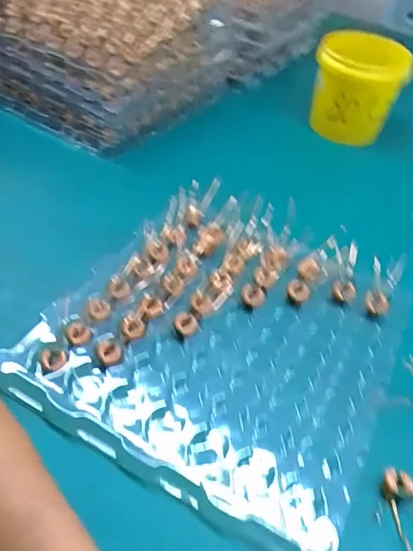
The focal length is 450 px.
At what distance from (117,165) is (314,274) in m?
0.309

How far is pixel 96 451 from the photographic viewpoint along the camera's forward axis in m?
0.331

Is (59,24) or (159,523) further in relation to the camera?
(59,24)

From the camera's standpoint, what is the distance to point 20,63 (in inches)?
25.21

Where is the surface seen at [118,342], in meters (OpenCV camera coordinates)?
(-0.076, 0.058, 0.389)

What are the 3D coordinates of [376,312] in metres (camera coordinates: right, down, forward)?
(0.167, 0.036, 0.440)

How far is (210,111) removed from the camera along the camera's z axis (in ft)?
2.389

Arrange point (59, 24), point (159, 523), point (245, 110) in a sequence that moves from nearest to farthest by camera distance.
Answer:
point (159, 523) → point (59, 24) → point (245, 110)

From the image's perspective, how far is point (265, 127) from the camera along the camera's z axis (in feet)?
2.675

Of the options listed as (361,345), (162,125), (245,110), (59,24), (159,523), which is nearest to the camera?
(159,523)

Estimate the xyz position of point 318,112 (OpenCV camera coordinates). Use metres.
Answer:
(0.169, -0.244, 0.684)

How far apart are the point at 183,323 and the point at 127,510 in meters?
0.157

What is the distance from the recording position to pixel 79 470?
338mm

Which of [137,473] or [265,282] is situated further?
[265,282]

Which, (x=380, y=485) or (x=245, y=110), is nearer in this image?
(x=380, y=485)

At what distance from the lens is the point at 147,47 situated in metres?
0.595

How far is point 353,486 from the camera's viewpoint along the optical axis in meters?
0.324

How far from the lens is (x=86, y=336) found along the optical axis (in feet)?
1.293

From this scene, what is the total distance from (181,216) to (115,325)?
0.524ft

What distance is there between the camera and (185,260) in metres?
0.461

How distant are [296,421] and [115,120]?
1.406ft

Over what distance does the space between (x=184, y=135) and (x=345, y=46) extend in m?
0.258

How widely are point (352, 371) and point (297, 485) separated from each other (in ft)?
0.406
